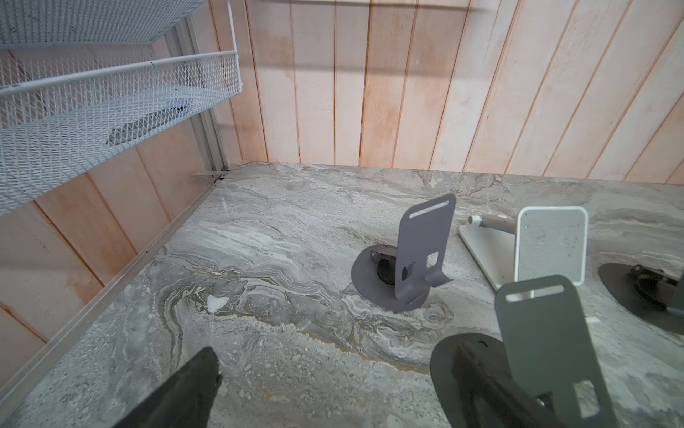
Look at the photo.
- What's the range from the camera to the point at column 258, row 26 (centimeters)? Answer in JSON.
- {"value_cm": 37.8}
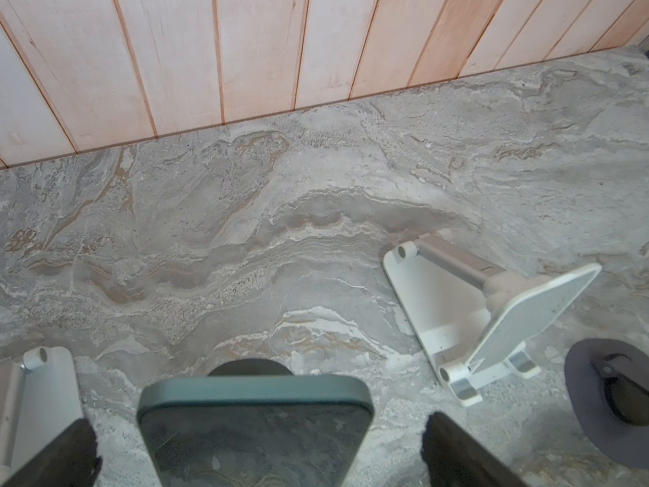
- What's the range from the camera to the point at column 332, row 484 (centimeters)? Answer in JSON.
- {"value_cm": 13.2}
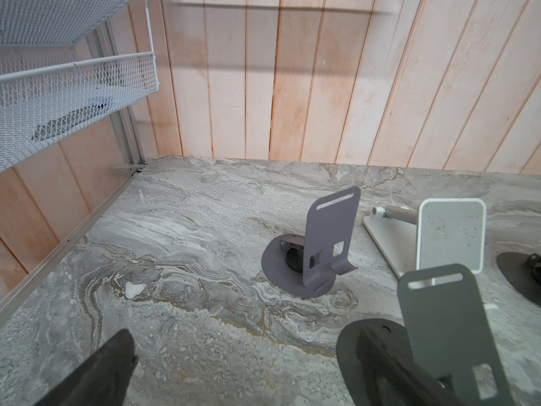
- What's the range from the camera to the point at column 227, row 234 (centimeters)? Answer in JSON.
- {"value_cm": 29.2}
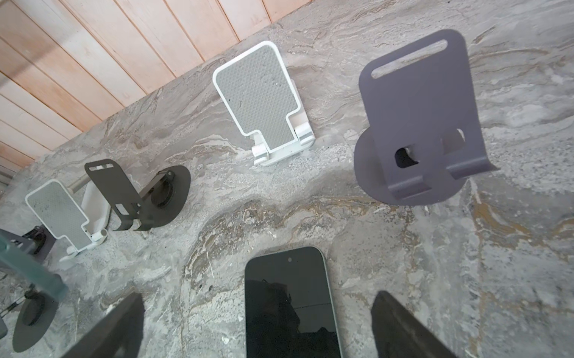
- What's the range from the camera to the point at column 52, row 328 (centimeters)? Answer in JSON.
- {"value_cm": 29.0}
